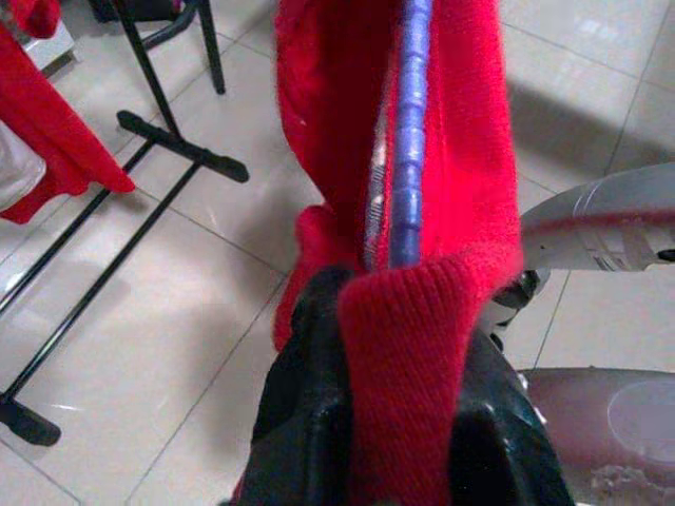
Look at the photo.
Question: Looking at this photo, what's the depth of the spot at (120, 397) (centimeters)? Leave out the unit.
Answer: 81.6

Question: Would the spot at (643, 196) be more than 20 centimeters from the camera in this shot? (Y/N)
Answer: Y

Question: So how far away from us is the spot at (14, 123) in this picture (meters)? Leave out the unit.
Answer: 0.615

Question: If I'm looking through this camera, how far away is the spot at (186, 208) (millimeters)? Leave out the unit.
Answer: 998

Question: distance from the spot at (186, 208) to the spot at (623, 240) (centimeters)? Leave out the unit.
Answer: 86.8

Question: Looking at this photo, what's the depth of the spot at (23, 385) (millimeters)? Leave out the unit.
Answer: 823

